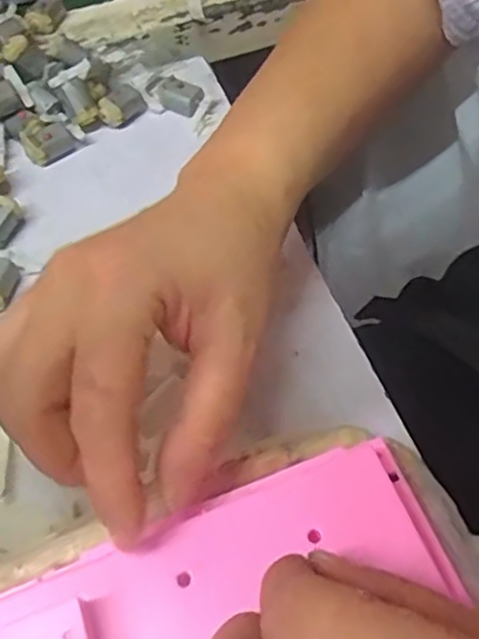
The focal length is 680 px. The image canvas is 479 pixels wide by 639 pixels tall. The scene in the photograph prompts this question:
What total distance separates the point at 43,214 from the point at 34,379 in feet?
0.64

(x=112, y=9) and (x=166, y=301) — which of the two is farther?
(x=112, y=9)

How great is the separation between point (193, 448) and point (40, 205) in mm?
223

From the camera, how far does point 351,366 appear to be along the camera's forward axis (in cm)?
33.9

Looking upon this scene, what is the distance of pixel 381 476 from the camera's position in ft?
0.85

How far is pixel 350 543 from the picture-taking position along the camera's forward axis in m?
0.24

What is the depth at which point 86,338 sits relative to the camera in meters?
0.21

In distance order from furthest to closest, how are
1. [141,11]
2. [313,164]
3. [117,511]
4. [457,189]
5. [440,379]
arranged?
[457,189] → [141,11] → [440,379] → [313,164] → [117,511]

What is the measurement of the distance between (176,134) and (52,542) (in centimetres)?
24.9

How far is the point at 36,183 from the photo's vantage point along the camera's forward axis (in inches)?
15.85

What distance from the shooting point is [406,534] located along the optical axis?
0.25m

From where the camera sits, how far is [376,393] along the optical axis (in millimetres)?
332

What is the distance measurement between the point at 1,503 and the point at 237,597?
12.4 cm

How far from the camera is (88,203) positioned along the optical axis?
1.308ft

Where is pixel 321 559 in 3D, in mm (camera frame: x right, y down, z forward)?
(23, 67, 210)

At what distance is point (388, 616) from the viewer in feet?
0.55

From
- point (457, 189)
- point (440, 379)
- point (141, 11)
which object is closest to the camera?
point (440, 379)

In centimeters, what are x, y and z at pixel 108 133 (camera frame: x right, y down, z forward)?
(-8.4, -11.8, 41.7)

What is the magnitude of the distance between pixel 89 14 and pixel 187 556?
1.237ft

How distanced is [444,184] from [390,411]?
64.9cm

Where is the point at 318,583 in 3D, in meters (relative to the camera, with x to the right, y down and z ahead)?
(0.019, 0.063, 0.181)

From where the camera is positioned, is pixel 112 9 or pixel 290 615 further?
pixel 112 9
